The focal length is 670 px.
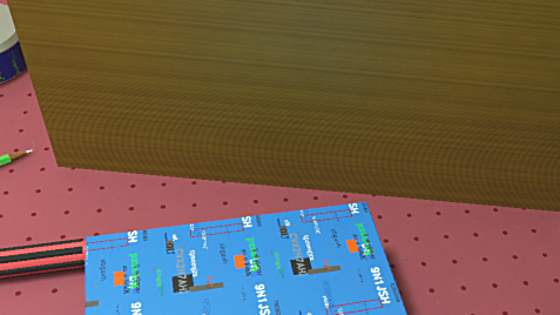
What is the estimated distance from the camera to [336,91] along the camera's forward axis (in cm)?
42.8

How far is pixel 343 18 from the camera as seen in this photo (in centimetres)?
39.1

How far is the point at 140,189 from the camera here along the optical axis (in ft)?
1.60

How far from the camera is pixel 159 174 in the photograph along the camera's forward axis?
499mm

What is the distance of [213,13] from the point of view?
1.307 feet

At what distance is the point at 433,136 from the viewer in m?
0.45

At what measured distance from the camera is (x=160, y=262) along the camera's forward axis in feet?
1.23

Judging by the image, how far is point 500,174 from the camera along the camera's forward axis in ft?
1.52

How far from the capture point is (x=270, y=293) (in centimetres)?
36.0
